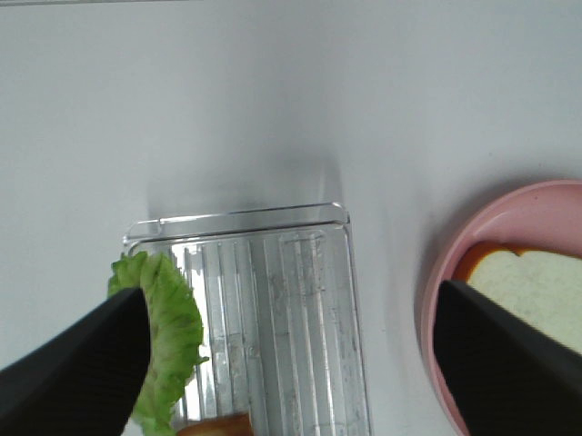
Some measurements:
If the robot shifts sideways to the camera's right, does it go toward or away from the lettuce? away from
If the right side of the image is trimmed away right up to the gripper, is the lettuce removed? no
